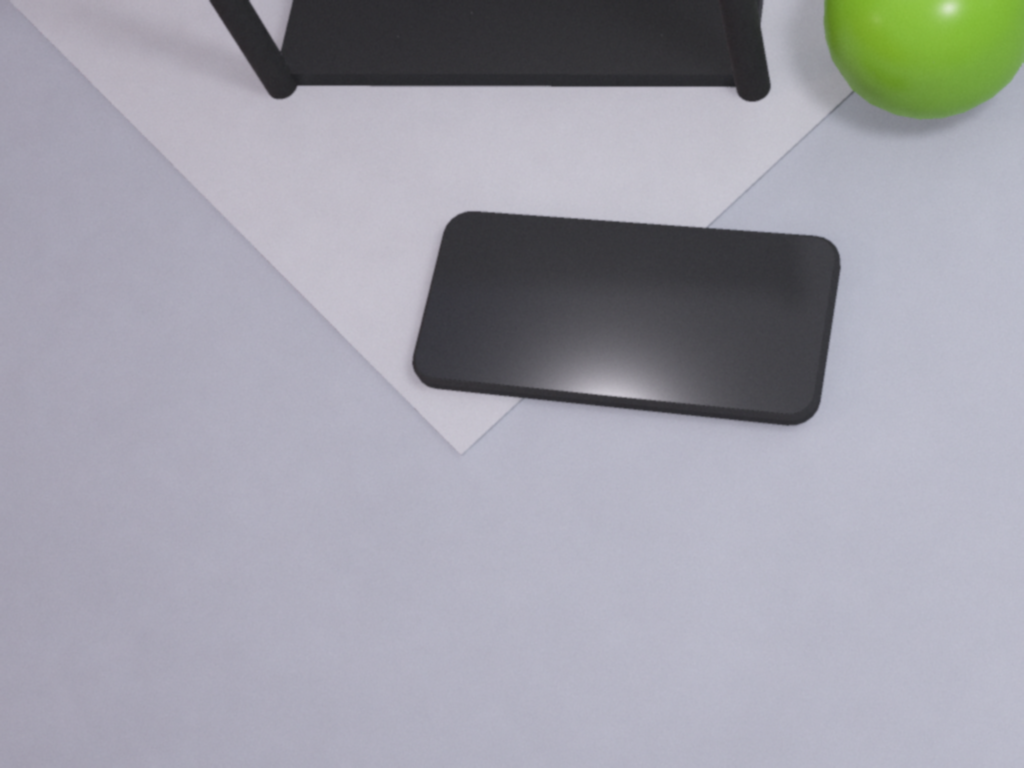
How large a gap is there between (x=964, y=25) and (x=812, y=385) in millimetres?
137

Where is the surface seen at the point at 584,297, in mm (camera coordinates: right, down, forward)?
(28, -33, 661)

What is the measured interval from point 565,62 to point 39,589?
0.296 m

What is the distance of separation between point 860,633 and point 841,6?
8.85 inches

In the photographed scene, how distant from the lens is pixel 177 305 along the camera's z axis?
0.714m

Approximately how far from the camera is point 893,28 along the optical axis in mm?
614

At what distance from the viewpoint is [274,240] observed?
714 mm

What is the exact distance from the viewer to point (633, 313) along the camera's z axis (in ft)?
2.142

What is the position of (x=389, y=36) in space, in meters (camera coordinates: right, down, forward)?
(-0.052, -0.146, 0.731)

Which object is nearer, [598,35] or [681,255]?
[681,255]

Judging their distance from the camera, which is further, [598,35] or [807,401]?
[598,35]

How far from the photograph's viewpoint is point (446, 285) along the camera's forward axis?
677 mm

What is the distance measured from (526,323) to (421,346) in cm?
4.2

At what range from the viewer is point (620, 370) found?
0.645 metres

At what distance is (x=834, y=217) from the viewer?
0.661 metres

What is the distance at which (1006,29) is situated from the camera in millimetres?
613

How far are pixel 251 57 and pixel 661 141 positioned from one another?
6.79 inches

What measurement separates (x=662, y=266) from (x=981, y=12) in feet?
0.479

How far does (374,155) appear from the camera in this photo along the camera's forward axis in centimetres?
72.0

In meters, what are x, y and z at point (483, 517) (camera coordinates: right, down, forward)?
(-0.011, 0.050, 0.645)

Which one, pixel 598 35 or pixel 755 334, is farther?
pixel 598 35
